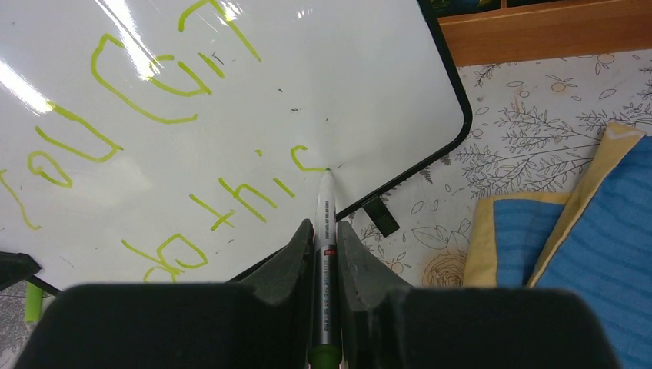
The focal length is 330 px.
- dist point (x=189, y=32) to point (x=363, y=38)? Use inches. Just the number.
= 4
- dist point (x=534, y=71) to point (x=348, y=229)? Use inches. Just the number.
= 8
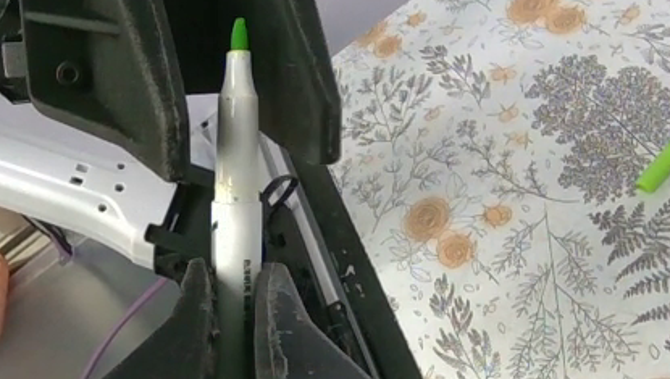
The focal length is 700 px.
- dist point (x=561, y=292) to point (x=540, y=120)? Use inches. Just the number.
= 6
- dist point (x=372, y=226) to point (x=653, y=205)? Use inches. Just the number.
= 8
